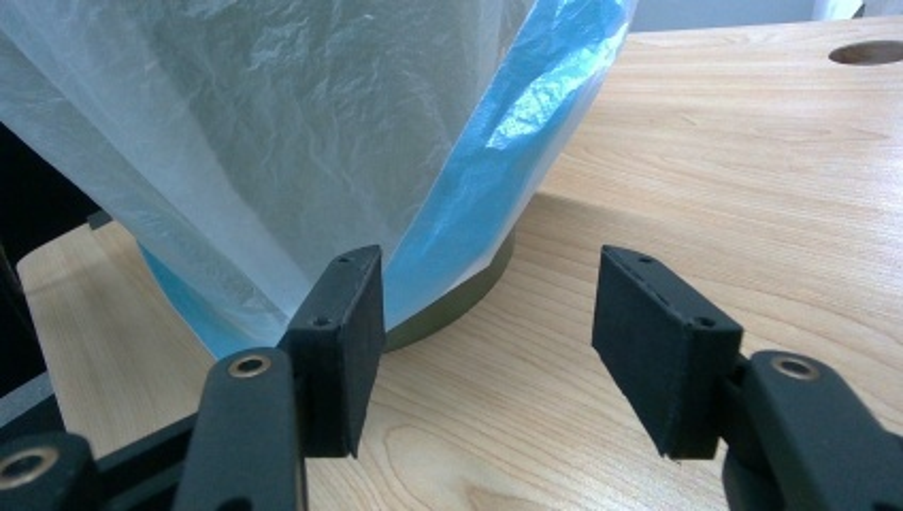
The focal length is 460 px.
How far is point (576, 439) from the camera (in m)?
0.162
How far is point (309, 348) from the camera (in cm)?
7.1
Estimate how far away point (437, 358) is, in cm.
20.8
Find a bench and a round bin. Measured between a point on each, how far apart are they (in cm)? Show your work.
Bench: at (746, 182), depth ≈ 25.3 cm
Round bin: at (469, 294), depth ≈ 22.3 cm
Offset in the image plane ≈ 16.5 cm
Depth offset = 25.3 − 22.3 = 3.0 cm
Distance = √(offset in the image plane² + depth offset²) = √(16.5² + 3.0²) = 16.8 cm
